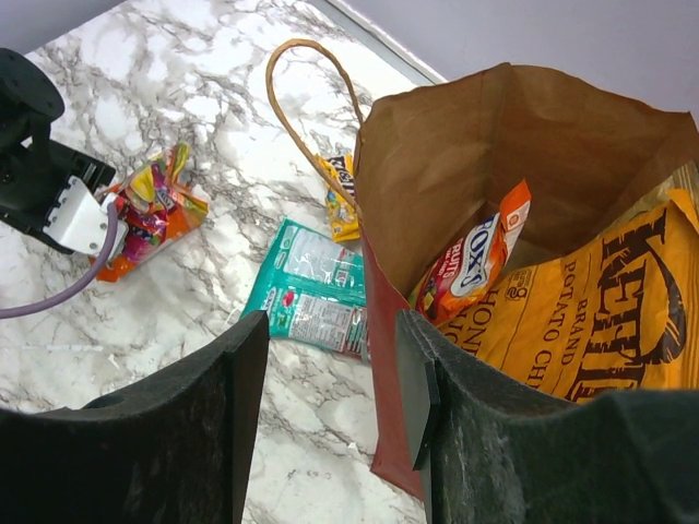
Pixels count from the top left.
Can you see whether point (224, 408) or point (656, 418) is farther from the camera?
point (224, 408)
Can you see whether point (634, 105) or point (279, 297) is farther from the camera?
point (279, 297)
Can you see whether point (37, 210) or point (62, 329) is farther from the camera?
point (62, 329)
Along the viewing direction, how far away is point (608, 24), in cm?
41.0
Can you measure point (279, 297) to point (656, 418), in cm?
44.6
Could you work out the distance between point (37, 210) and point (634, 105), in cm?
48.7
